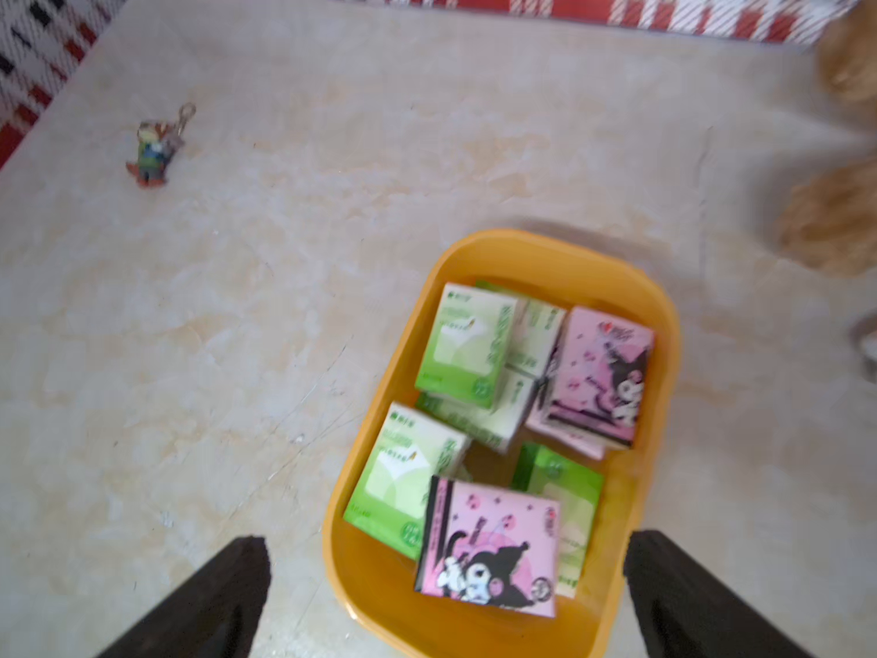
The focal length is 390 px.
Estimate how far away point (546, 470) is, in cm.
25.2
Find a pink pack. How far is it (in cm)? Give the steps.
Location: (491, 533)
Opposite edges: (424, 534), (556, 558)
Apparent span = √((556 − 424)² + (558 − 534)²) = 134 px
Actual span ≈ 7.3 cm
Distance from the camera = focal length × actual span / apparent span = 390 × 7.3 / 134 = 21.2 cm
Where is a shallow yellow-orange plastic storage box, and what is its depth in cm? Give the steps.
Location: (541, 649)
Opposite edges: (364, 422), (643, 504)
Apparent span = √((643 − 364)² + (504 − 422)²) = 291 px
Actual span ≈ 17.1 cm
Distance from the camera = focal length × actual span / apparent span = 390 × 17.1 / 291 = 22.9 cm
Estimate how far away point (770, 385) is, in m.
0.290
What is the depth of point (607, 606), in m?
0.204
